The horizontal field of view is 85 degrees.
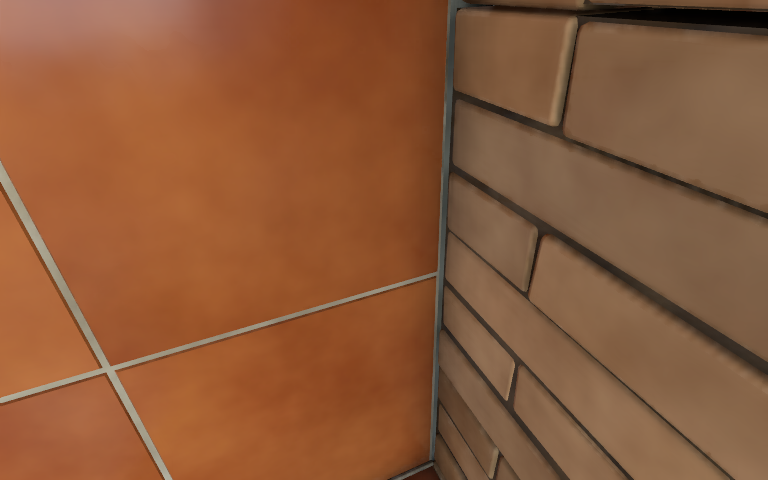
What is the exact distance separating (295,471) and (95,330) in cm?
21.6

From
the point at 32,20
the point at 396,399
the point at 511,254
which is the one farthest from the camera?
the point at 396,399

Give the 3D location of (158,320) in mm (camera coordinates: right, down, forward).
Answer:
(-132, 47, 247)

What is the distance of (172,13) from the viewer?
0.596 ft

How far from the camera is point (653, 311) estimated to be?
157 mm

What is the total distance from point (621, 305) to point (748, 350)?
42mm

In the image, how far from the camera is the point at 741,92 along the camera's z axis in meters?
0.115

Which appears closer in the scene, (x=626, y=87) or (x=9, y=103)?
(x=626, y=87)

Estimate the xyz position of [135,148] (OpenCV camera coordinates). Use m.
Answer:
(-0.118, -0.043, 0.201)

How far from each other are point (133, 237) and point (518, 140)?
7.94 inches

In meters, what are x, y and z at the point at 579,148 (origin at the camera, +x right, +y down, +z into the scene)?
(0.080, -0.038, 0.173)

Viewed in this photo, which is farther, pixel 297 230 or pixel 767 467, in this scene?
pixel 297 230

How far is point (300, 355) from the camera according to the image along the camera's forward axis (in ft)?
0.999

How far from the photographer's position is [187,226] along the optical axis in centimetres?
22.8

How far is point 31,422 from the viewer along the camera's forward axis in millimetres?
246

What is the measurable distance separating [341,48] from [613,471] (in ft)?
0.802

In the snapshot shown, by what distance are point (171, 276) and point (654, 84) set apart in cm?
24.1

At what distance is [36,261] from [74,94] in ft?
0.281

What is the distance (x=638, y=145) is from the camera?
0.146 metres

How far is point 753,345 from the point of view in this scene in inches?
5.09

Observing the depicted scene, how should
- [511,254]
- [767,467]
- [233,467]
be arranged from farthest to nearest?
1. [233,467]
2. [511,254]
3. [767,467]

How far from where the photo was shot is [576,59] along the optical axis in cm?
16.2

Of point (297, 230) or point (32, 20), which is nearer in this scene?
point (32, 20)
